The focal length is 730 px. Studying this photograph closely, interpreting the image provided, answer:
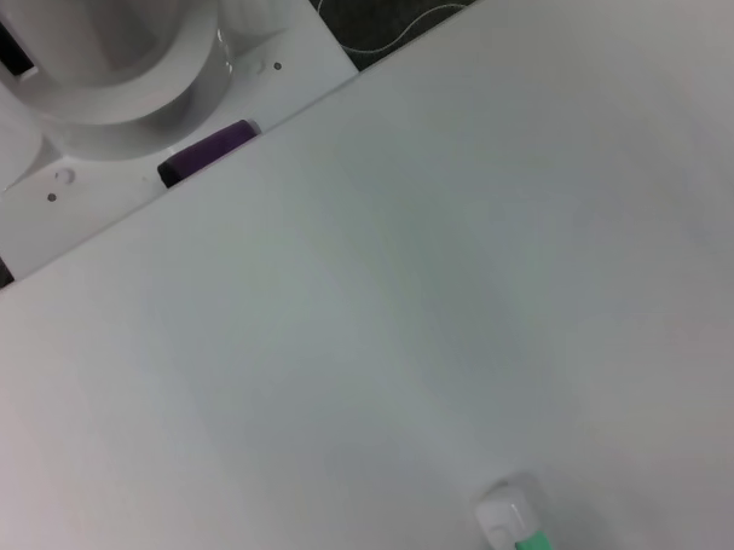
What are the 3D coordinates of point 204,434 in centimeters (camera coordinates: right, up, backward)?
(-4.4, -4.4, -20.2)

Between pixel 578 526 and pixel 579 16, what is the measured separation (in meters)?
0.156

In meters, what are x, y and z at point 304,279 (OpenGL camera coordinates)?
(-0.018, -0.001, -0.212)

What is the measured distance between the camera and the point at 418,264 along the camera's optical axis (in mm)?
216

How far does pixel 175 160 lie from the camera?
70.3 centimetres

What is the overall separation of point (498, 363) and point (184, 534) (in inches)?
3.89

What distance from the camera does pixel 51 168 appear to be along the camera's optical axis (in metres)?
0.694

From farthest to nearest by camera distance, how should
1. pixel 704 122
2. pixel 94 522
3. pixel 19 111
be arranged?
1. pixel 19 111
2. pixel 704 122
3. pixel 94 522

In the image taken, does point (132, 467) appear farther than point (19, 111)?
No

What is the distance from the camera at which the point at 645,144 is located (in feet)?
0.753

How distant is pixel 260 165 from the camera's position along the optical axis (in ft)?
0.713

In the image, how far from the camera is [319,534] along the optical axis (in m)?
0.200

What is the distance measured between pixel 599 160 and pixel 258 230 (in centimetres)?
10.7

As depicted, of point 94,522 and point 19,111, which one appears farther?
point 19,111

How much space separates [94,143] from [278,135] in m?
0.500

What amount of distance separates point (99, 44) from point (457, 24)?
17.04 inches

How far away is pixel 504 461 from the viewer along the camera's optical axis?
0.208 meters

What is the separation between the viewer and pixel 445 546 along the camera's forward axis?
203 millimetres

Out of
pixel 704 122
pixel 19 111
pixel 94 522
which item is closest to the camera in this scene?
pixel 94 522

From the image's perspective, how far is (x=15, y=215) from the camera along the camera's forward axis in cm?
68.5

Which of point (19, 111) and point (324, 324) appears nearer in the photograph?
point (324, 324)

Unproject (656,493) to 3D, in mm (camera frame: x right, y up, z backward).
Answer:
(83, -63, -211)

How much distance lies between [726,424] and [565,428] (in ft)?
0.160
